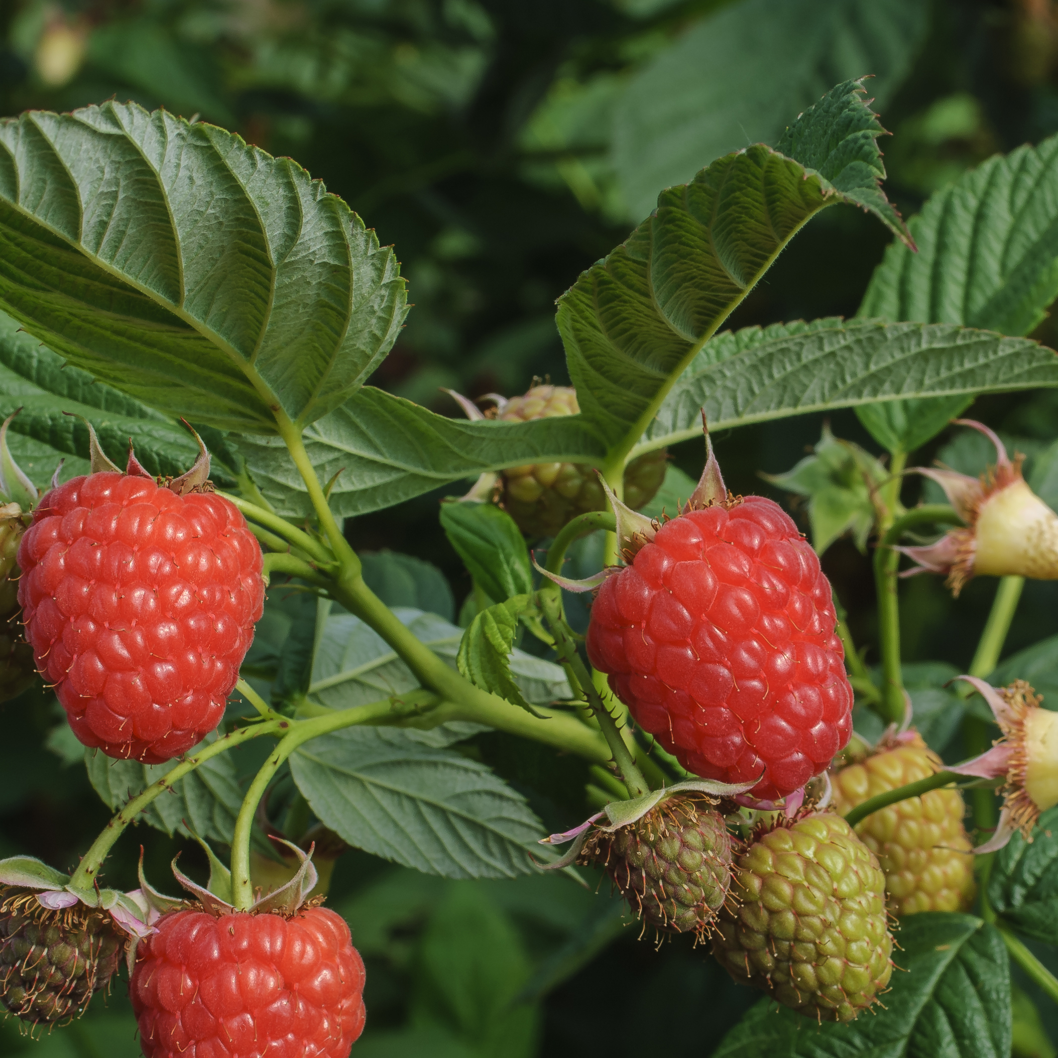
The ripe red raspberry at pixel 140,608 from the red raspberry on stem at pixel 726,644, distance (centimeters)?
That's roughly 4.2 cm.
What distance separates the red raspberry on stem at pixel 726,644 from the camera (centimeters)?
The depth is 13.8 cm.
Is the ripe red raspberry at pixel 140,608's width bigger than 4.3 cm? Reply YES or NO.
NO
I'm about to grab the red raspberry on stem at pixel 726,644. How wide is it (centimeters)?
Just about 1.8 cm.
